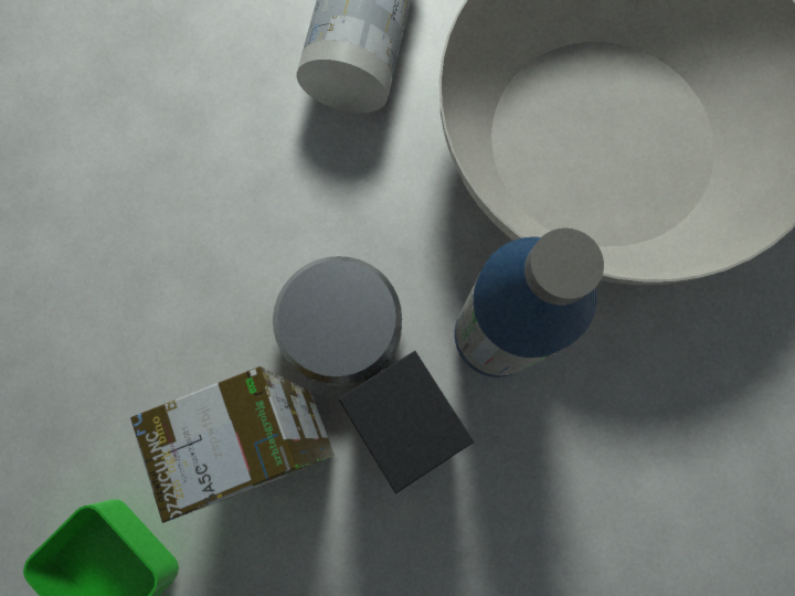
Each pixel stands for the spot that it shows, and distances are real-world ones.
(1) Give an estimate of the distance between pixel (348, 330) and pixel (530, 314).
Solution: Approximately 0.153 meters
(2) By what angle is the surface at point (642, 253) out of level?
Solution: Approximately 43°
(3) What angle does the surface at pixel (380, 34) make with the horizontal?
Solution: Approximately 42°
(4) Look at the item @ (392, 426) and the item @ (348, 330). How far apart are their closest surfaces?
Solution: Approximately 0.011 meters
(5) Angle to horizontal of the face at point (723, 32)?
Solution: Approximately 53°
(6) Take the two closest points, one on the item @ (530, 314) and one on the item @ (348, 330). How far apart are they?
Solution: Approximately 0.037 meters
